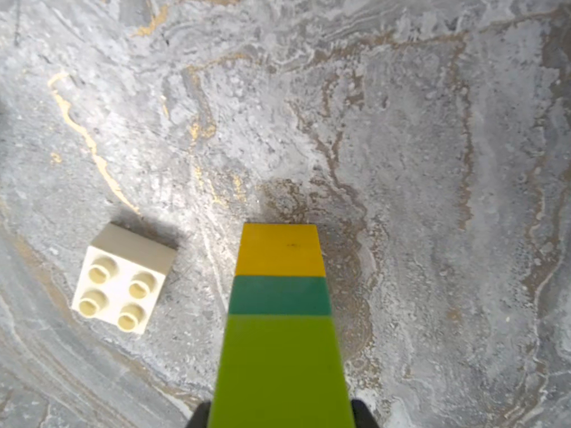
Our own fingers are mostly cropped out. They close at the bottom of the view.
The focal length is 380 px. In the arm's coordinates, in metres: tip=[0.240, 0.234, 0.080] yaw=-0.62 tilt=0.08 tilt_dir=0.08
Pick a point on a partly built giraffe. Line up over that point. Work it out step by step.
Partly built giraffe: pixel (282, 324)
Spot straight below the gripper: (286, 423)
Gap right in the image ~ 0.000 m
Gap up in the image ~ 0.017 m
Image right, in the arm's axes = (cos(yaw), sin(yaw)) = (cos(-0.62), sin(-0.62)) = (0.814, -0.581)
Image up, in the arm's axes = (-sin(yaw), cos(yaw)) = (0.581, 0.814)
Move = gap right * image right + gap up * image up = 0.000 * (0.814, -0.581) + 0.017 * (0.581, 0.814) = (0.010, 0.014) m
New position = tip + move = (0.240, 0.234) + (0.010, 0.014) = (0.250, 0.248) m
Distance to move = sqrt(0.010**2 + 0.014**2) = 0.017 m
Lined up before moving (within 0.02 m)? 0.017 < 0.02, so yes
